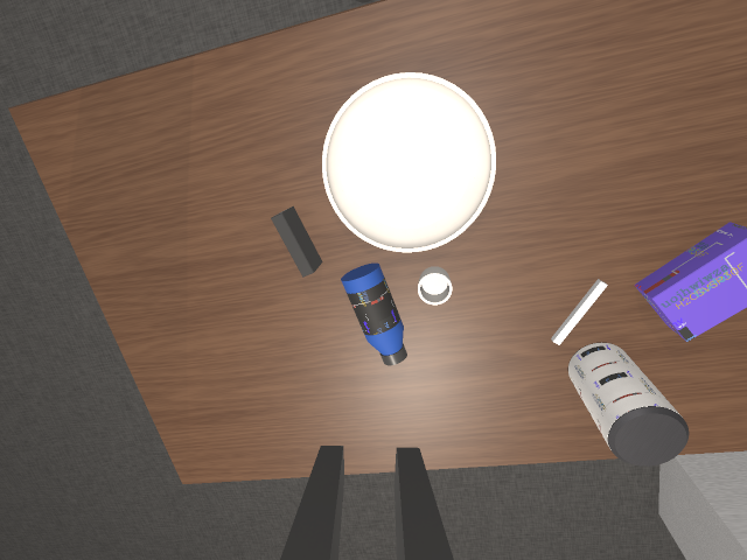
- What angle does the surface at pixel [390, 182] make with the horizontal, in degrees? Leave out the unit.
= 0
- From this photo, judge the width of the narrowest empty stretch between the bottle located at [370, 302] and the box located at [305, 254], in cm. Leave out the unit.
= 2.8
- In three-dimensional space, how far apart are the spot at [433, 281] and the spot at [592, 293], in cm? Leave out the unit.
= 17.0
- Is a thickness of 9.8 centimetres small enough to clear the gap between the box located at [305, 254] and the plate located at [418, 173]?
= No.
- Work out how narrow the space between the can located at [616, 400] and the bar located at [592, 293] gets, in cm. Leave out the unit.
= 2.3
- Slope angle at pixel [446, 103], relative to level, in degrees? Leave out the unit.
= 25
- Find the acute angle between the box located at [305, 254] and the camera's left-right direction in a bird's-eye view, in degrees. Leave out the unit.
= 65
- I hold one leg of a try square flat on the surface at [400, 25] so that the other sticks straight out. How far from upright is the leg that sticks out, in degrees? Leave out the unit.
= 0
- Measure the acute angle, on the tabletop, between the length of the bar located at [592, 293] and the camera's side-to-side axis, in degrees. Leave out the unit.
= 64
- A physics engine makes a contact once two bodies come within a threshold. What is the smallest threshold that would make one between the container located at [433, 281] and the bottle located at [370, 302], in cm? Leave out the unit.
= 3.0
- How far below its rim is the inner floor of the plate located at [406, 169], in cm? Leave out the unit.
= 1.5
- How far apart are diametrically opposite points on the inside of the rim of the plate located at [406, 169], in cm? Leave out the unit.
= 16.4
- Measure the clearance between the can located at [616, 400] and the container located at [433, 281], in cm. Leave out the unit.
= 16.4
